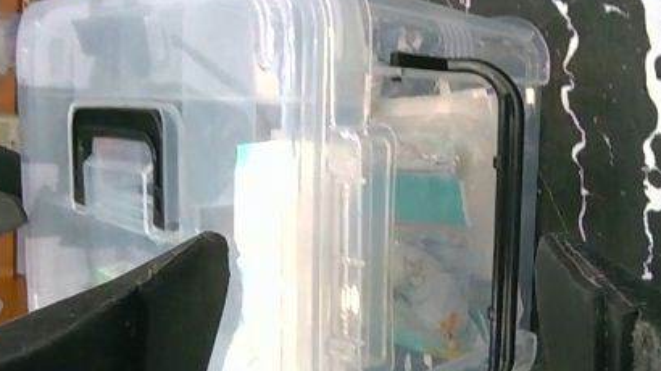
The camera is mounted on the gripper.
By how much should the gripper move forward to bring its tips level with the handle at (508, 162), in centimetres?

~4.2 cm

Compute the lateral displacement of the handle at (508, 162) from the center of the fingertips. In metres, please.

0.037 m right

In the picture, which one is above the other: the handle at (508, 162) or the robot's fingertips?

the handle at (508, 162)

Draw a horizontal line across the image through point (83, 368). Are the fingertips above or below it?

above

